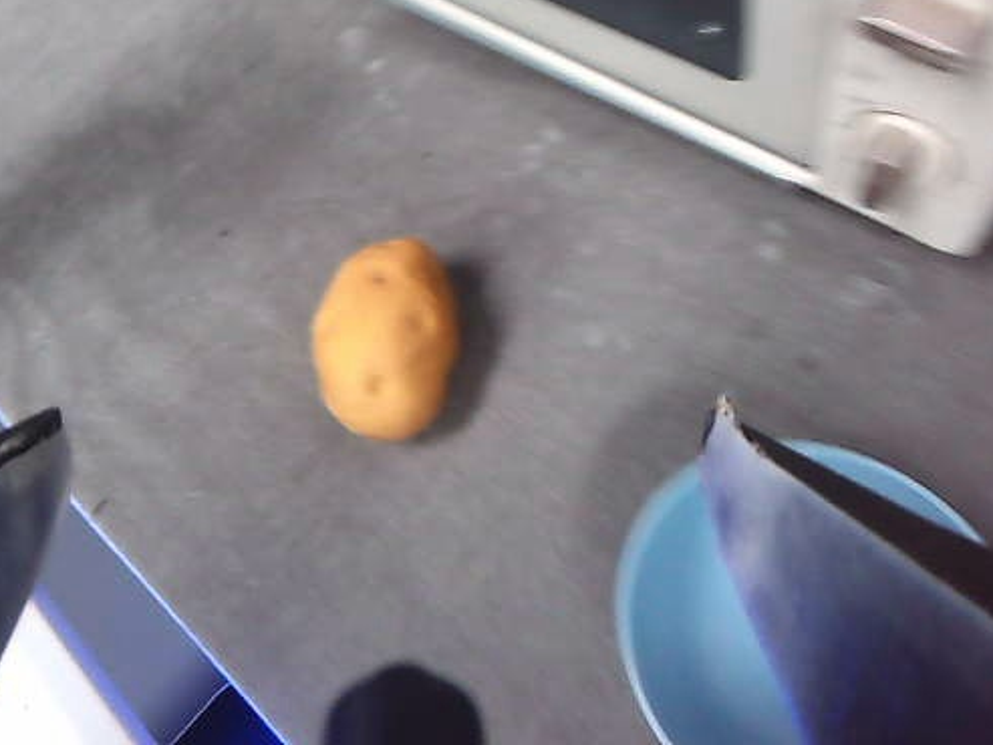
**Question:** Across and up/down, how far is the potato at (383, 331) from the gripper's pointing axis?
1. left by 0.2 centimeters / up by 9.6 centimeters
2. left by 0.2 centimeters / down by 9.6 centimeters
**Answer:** 2. left by 0.2 centimeters / down by 9.6 centimeters

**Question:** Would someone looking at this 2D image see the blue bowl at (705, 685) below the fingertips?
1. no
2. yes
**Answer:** 2. yes

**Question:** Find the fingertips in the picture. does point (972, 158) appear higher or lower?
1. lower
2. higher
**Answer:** 2. higher

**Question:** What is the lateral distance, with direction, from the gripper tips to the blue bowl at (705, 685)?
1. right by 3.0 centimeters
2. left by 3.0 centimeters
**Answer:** 1. right by 3.0 centimeters

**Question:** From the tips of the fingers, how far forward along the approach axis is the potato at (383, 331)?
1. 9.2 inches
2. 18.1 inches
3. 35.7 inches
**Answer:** 1. 9.2 inches

